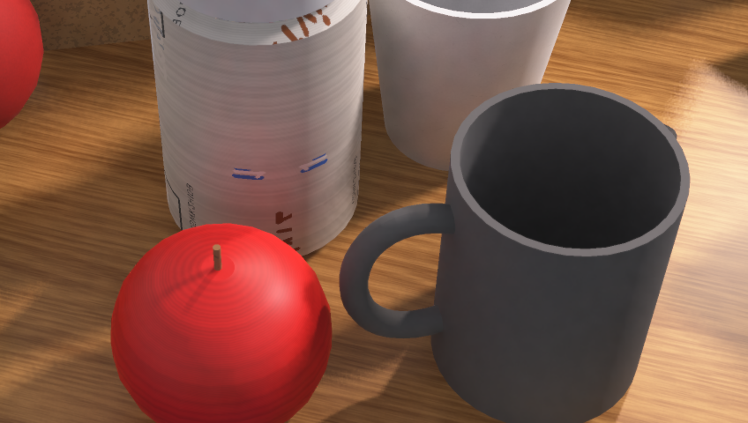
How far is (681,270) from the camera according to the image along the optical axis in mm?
565

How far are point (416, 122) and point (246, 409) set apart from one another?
0.160 m

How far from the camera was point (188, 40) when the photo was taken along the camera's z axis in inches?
18.74

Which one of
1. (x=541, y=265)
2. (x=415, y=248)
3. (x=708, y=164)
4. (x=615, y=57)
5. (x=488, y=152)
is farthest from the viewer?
(x=615, y=57)

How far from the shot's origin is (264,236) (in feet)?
1.593

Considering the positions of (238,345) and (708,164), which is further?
(708,164)

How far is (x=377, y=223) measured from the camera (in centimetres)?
46.9

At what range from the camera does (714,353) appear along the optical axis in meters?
0.538

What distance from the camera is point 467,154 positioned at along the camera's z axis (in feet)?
1.604

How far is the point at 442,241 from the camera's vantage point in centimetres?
49.3

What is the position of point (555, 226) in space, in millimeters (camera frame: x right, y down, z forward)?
(68, 6, 544)

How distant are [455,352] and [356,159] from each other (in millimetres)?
88

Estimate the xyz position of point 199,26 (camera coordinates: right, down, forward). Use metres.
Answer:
(-0.057, -0.060, 0.471)

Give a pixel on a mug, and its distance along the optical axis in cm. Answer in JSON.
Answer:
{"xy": [520, 292], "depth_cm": 46.1}

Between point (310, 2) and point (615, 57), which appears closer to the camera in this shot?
point (310, 2)

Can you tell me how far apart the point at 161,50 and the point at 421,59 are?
0.103 metres

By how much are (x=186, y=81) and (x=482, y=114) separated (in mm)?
101

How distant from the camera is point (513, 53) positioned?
0.539m
